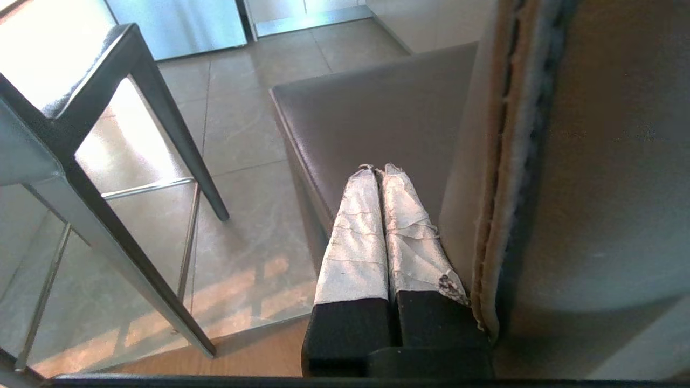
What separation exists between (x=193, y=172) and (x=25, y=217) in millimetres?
630

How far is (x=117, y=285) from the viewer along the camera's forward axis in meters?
0.919

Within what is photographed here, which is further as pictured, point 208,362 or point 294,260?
point 294,260

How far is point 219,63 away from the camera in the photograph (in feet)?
6.197

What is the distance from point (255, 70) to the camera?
1794 millimetres

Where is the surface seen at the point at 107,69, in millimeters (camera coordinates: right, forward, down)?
(-369, 528, -198)

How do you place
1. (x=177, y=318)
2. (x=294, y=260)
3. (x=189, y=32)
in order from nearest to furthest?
(x=177, y=318), (x=294, y=260), (x=189, y=32)

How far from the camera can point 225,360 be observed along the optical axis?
30.19 inches

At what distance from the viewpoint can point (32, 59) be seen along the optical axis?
53.6cm

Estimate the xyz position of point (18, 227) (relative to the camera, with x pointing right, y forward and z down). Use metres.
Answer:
(-0.979, 1.022, 0.089)

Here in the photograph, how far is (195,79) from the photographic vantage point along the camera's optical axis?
5.822 ft

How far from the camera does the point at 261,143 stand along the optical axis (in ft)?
4.409

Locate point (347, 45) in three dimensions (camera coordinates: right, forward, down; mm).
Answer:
(4, 1919, -843)

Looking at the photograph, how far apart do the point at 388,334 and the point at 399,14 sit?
5.944 feet

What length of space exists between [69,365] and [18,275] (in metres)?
0.395

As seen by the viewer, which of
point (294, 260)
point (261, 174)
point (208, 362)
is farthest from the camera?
point (261, 174)

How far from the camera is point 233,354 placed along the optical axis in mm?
775

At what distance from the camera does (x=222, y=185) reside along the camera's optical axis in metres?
1.186

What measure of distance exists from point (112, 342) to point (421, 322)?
3.215 feet

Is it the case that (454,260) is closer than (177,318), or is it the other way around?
(454,260)

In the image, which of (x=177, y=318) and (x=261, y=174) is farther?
(x=261, y=174)

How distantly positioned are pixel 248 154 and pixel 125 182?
450 mm

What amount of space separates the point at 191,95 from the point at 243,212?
0.891m
